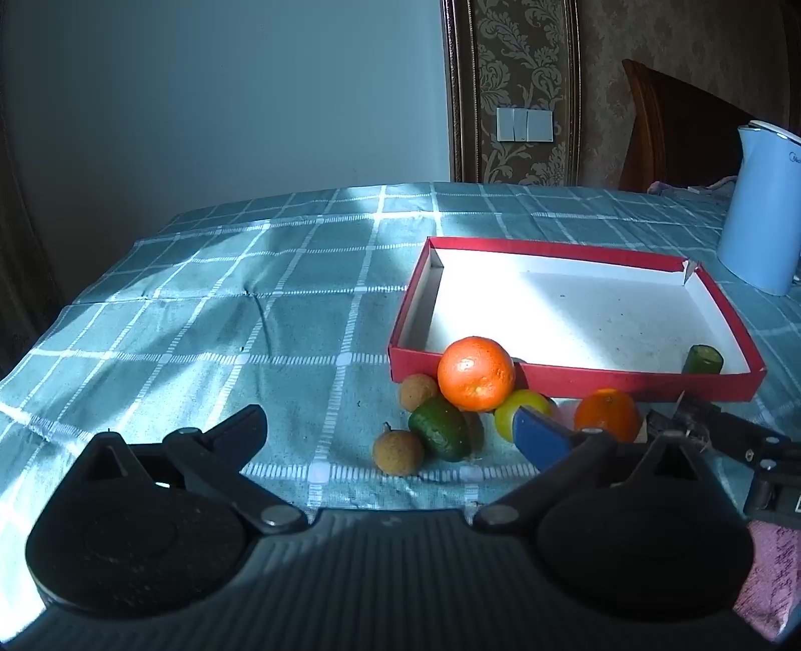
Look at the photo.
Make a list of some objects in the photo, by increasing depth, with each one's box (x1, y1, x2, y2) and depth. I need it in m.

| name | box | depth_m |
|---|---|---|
| orange fruit | [574, 389, 641, 443] | 0.183 |
| brown longan fruit | [372, 430, 425, 476] | 0.194 |
| orange fruit | [437, 337, 515, 412] | 0.199 |
| green avocado | [408, 395, 471, 462] | 0.203 |
| green cucumber piece | [682, 345, 724, 375] | 0.207 |
| yellow-green lime | [494, 389, 553, 442] | 0.208 |
| brown longan fruit | [398, 374, 439, 412] | 0.234 |
| red white box | [388, 237, 766, 402] | 0.307 |
| white light switch | [496, 107, 515, 142] | 0.813 |
| white light switch | [525, 110, 554, 142] | 0.839 |

